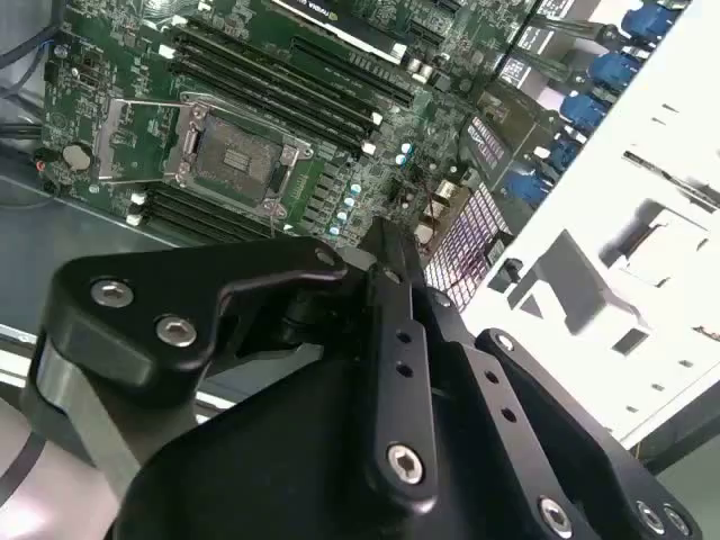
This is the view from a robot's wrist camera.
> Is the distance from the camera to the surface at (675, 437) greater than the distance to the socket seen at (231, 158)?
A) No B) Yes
B)
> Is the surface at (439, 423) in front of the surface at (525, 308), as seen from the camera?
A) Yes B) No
A)
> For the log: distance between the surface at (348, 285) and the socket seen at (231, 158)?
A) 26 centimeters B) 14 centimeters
A)
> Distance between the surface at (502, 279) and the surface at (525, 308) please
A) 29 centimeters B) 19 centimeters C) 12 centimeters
B)
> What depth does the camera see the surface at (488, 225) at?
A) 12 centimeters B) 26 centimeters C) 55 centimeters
B)
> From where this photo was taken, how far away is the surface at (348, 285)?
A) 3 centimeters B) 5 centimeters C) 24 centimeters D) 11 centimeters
D)
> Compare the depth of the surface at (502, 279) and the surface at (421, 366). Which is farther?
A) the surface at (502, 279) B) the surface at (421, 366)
A)
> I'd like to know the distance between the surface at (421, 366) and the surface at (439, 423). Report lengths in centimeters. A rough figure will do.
1 centimeter
